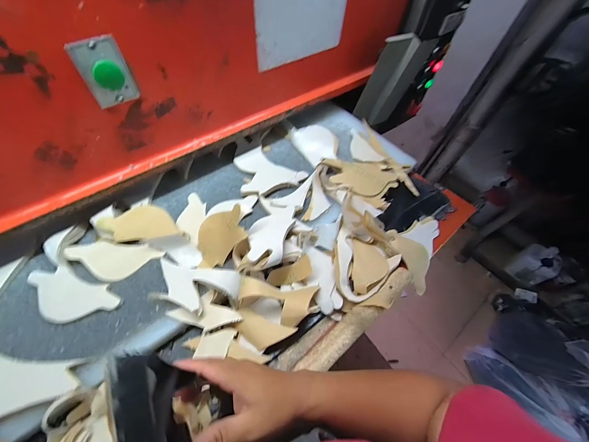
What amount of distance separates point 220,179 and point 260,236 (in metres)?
0.217

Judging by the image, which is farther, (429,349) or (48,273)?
(429,349)

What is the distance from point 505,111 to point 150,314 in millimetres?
1868

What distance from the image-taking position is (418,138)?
1.737 meters

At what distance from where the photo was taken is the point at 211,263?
0.497 metres

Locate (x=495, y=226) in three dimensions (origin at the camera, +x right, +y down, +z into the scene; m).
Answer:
(1.278, 0.036, 1.602)

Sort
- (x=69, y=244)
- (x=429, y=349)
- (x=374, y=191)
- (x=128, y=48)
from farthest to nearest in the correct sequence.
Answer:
(x=429, y=349) → (x=374, y=191) → (x=69, y=244) → (x=128, y=48)

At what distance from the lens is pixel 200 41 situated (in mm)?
432

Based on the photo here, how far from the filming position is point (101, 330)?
42.5 centimetres

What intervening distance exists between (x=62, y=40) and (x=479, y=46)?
5.292 ft

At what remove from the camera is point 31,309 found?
430 mm

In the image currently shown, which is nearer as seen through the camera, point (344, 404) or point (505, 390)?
point (344, 404)

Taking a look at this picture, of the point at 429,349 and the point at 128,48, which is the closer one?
the point at 128,48

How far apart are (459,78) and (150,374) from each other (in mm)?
1781

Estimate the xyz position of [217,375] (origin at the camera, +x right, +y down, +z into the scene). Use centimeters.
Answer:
(-8.2, 16.5, 27.0)

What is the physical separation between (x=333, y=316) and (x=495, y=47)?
148.6 centimetres

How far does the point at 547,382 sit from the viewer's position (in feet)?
3.668

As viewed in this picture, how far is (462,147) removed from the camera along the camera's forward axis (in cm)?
162.7

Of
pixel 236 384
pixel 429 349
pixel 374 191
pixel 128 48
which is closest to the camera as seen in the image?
pixel 236 384

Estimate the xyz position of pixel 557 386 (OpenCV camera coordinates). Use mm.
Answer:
(1144, 720, 1100)

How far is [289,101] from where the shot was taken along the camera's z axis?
0.649m

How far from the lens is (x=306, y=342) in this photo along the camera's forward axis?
17.82 inches

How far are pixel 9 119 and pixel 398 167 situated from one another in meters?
0.731
